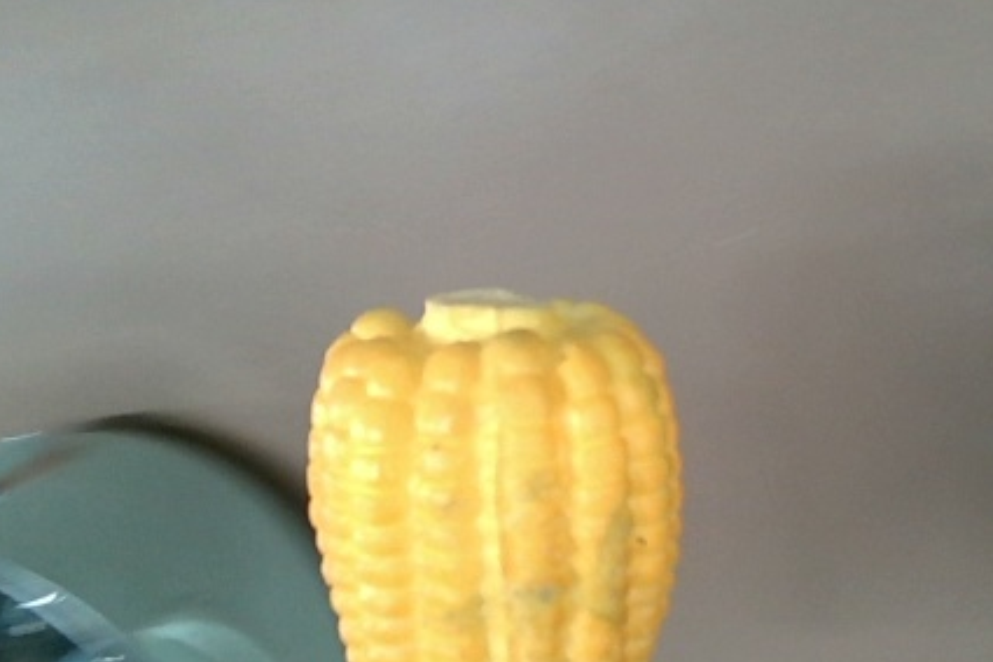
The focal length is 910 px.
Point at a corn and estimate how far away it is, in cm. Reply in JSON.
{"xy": [496, 464], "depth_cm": 10.7}
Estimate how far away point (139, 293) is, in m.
0.453
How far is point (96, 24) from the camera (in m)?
0.418
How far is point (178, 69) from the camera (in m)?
0.415
